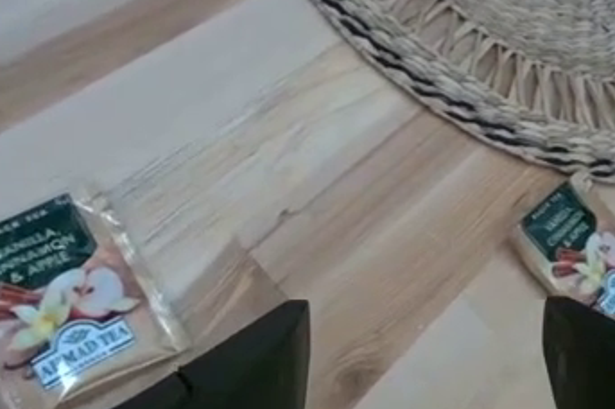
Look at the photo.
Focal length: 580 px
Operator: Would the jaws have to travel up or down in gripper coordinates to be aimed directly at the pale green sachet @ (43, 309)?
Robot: Down.
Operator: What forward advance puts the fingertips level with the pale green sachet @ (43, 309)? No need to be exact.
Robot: 88 mm.
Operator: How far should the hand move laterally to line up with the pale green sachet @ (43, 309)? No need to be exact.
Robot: Left: 131 mm.
